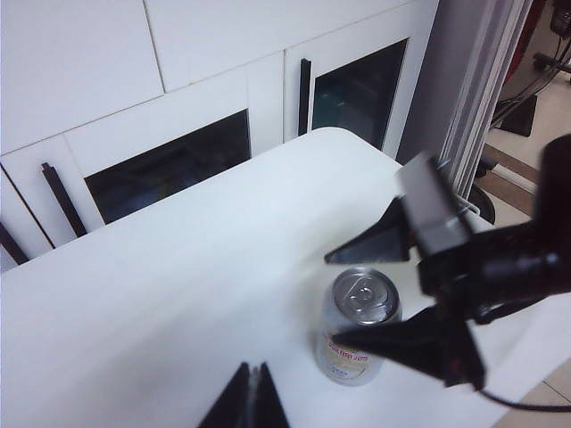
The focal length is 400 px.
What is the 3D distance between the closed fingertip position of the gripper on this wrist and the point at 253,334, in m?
0.346

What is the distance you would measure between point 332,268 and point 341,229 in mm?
65

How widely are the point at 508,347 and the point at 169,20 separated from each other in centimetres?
52.0

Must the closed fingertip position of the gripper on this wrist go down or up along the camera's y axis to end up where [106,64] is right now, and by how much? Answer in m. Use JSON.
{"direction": "up", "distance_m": 0.206}

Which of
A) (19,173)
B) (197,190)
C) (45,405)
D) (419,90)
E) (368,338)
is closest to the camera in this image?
(368,338)

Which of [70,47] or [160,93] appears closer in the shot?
[70,47]

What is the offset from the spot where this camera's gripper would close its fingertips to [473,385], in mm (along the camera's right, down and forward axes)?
(131, 77, 180)

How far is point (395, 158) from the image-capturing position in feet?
3.796

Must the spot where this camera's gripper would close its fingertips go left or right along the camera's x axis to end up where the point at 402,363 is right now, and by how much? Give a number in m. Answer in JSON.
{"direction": "right", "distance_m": 0.089}

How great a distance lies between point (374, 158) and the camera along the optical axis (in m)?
0.634

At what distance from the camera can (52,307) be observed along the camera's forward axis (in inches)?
17.46

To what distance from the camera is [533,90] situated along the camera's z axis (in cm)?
234.3

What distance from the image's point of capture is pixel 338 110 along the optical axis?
0.805 metres

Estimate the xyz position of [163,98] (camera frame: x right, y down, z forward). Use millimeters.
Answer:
(-168, -151, 527)

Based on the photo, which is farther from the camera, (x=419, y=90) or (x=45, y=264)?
(x=419, y=90)

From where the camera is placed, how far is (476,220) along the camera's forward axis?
546mm

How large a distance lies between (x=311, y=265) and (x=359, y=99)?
47.0cm

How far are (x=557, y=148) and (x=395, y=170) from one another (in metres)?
0.347

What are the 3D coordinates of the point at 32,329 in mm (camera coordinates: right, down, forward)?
(-273, 120, 425)

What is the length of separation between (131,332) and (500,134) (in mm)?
2169

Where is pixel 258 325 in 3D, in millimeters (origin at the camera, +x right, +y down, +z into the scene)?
(-37, 119, 436)

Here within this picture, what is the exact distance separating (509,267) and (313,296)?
0.225 m

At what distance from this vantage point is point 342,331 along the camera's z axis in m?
0.325

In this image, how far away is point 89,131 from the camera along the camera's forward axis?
487 mm

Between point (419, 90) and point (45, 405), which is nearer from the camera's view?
point (45, 405)

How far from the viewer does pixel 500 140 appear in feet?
6.816

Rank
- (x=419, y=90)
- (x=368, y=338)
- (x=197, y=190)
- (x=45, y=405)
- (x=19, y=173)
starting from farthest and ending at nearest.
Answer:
(x=419, y=90) > (x=197, y=190) > (x=19, y=173) > (x=45, y=405) > (x=368, y=338)
